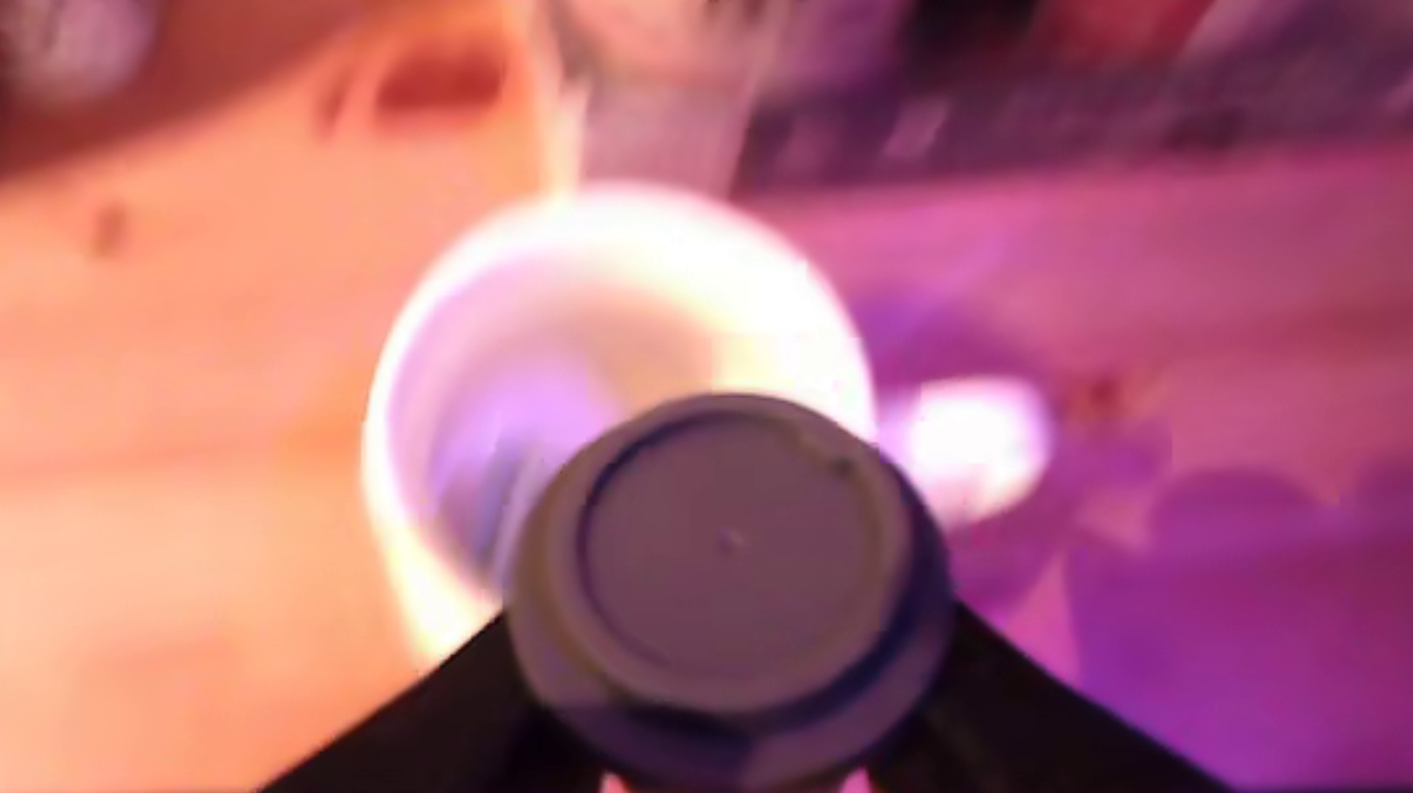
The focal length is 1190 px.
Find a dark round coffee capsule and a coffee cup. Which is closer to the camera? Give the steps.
Dark round coffee capsule: pixel (733, 579), depth ≈ 8.1 cm
Coffee cup: pixel (590, 297), depth ≈ 22.1 cm
Depths: 8.1 < 22.1
Closer: dark round coffee capsule
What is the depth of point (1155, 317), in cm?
30.6
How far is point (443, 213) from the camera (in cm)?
30.8
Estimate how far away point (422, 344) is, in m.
0.197
